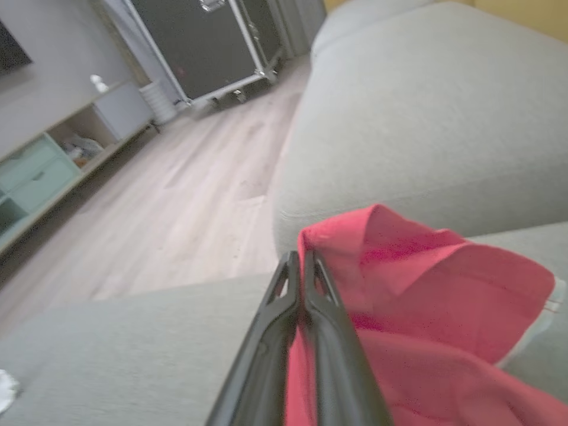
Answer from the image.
> i need the depth for the point at (385, 147)
a) 4.8 centimeters b) 9.9 centimeters c) 42.1 centimeters d) 20.4 centimeters
c
> How far from the point at (318, 103) is the point at (356, 171)?
a) 10.6 centimeters b) 32.4 centimeters c) 18.6 centimeters d) 6.1 centimeters
b
> What margin of depth does the point at (316, 32) have over the point at (247, 207)?
a) 641.5 centimeters b) 177.9 centimeters c) 337.9 centimeters d) 93.7 centimeters
b
> Okay, how far behind the point at (356, 171) does the point at (318, 103) sit?
a) 26.3 centimeters b) 55.1 centimeters
a
> what's the real distance the point at (195, 180) to the point at (360, 44)
a) 212.1 centimeters b) 50.7 centimeters c) 103.7 centimeters
c
> Not the pixel distance, the real one: how far is the point at (316, 32) from the point at (247, 207)?
a) 104.6 centimeters b) 162.6 centimeters c) 392.6 centimeters d) 252.6 centimeters
d
